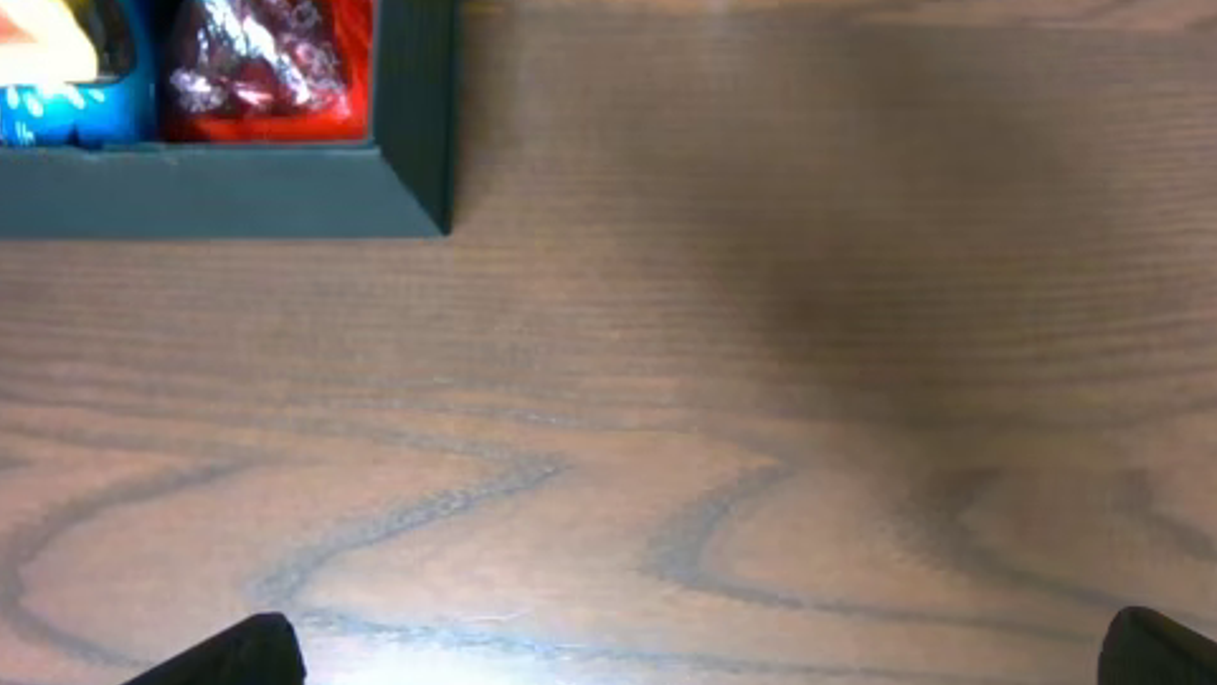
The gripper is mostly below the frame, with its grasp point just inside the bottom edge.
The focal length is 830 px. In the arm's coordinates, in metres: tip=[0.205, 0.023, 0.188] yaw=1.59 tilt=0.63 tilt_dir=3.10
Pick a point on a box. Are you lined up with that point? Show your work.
Box: pixel (158, 189)
Where the gripper would land if it went straight down: (668, 588)
Gap right in the picture: about -0.162 m
Gap up in the picture: about 0.122 m
Picture right, in the arm's axes = (cos(yaw), sin(yaw)) = (cos(1.59), sin(1.59)) = (-0.019, 1.000)
Picture up, in the arm's axes = (-sin(yaw), cos(yaw)) = (-1.000, -0.019)
Move = gap right * picture right + gap up * picture up = -0.162 * (-0.019, 1.000) + 0.122 * (-1.000, -0.019) = (-0.119, -0.164) m
Goal = tip + move = (0.205, 0.023) + (-0.119, -0.164) = (0.086, -0.141) m
Distance to move = sqrt((-0.119)^2 + (-0.164)^2) = 0.203 m
Lined up (within 0.02 m)? 0.203 >= 0.02, so no
